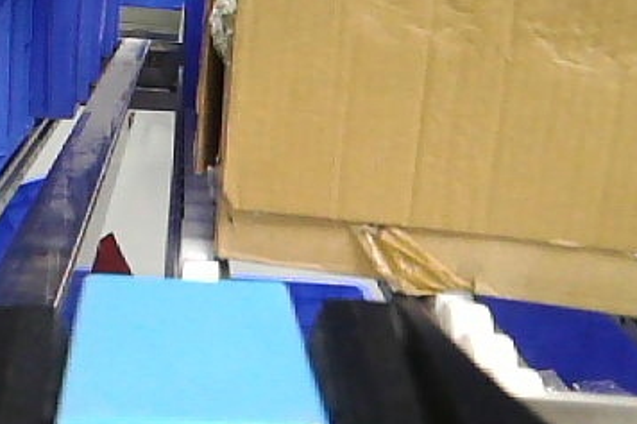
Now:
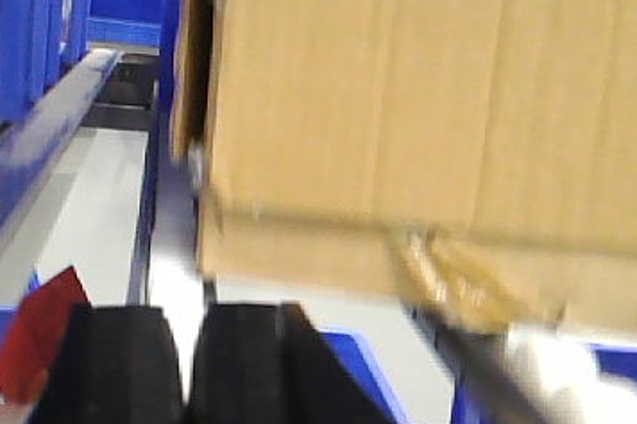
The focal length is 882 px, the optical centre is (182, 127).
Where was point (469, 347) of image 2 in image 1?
[410, 304]
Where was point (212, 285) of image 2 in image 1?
[226, 263]
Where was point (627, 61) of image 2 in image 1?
[515, 106]
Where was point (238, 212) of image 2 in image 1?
[244, 211]
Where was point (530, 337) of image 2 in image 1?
[451, 298]
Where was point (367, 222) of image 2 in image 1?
[335, 217]
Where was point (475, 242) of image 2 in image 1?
[411, 231]
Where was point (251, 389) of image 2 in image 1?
on the gripper
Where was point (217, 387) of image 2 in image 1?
on the gripper
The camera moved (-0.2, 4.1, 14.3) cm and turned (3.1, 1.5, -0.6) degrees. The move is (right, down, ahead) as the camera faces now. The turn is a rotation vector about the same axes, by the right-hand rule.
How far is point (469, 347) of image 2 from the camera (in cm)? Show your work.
In image 1: (410, 304)
Lens distortion: small
Without the rotation = (410, 304) rotated by (-3.1, -1.5, 0.6) degrees = (386, 355)
Parallax in x = 386 - 469 = -83 px
Pixels from centre = 386 - 182 = 204 px
Depth = (focal length × move right - pixels from centre × move ahead) / parallax = (882 × (-0.2) - 204 × 14.3) / (-83) = (-176.4 - 2917.2) / (-83) = -3093.6 / (-83) = 37.3 cm
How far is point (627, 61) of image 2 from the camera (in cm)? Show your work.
In image 1: (515, 106)
Lens distortion: small
Without the rotation = (515, 106) rotated by (-3.1, -1.5, 0.6) degrees = (489, 157)
Parallax in x = 489 - 627 = -138 px
Pixels from centre = 489 - 182 = 307 px
Depth = (focal length × move right - pixels from centre × move ahead) / parallax = (882 × (-0.2) - 307 × 14.3) / (-138) = (-176.4 - 4390.1) / (-138) = -4566.5 / (-138) = 33.1 cm
